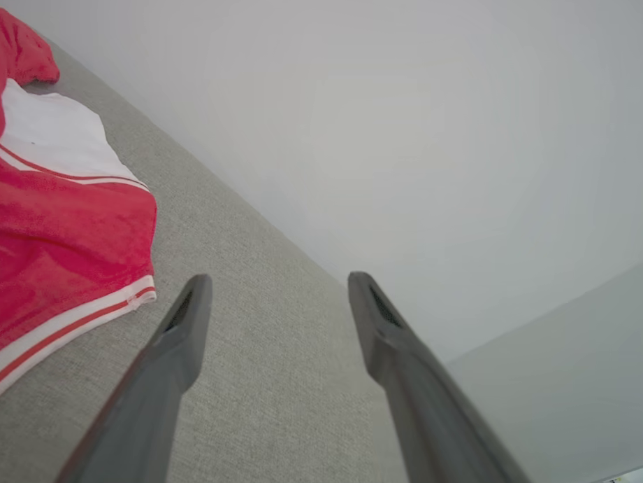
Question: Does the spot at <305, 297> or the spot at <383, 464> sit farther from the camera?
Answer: the spot at <305, 297>

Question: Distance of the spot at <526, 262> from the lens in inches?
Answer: 27.7 inches

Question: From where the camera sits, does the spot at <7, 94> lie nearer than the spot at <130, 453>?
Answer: no

